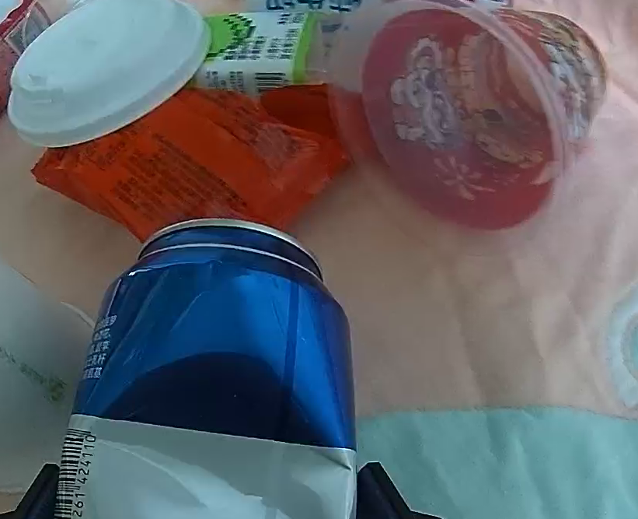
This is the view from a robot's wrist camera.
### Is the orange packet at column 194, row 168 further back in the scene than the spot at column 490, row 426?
Yes.

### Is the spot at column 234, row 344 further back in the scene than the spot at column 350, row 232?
No.

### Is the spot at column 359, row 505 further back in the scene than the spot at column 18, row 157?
No.

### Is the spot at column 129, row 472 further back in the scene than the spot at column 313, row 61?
No.

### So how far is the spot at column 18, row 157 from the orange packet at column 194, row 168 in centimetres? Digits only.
12.9

